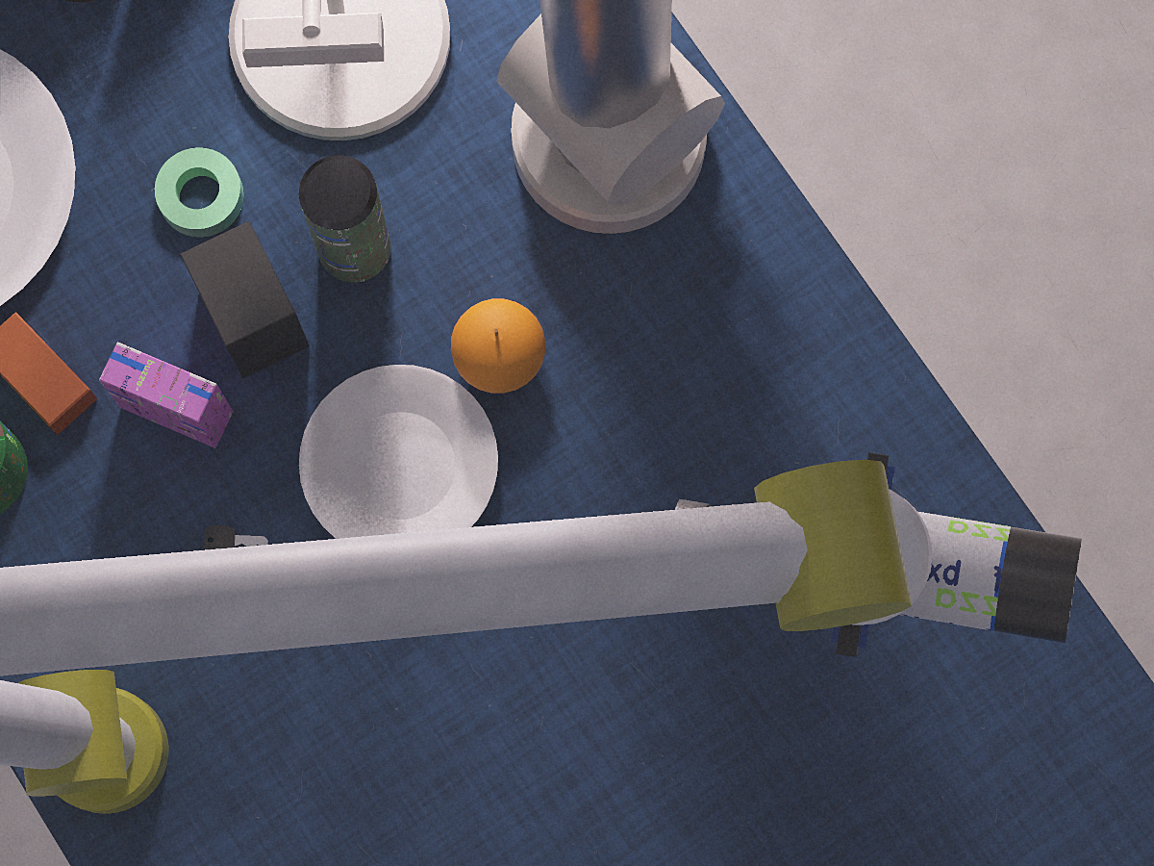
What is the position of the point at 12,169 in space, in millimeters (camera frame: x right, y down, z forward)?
(-414, -193, 1771)

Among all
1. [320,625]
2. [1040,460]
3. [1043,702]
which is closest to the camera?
[320,625]

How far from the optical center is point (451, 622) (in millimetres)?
1121

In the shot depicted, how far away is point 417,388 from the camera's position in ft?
5.66

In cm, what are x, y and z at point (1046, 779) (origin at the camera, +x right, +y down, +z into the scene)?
(32.6, 24.1, 167.5)

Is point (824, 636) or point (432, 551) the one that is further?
point (824, 636)

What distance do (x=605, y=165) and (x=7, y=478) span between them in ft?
1.53

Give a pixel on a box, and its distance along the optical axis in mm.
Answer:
(245, 299), 1659 mm

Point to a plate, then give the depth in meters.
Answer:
(397,454), 1.723 meters

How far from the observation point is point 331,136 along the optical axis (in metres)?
1.77

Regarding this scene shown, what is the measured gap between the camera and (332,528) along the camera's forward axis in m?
1.70

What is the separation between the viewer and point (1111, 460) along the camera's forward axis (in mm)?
2656

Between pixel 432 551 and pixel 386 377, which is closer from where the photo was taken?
pixel 432 551

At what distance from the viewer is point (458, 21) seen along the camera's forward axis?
180.2cm

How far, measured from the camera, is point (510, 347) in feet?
5.52

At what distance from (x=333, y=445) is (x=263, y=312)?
0.386ft

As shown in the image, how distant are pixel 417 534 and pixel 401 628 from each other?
0.04 m

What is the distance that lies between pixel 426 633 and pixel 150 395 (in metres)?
0.58

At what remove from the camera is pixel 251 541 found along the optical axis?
1.71 m
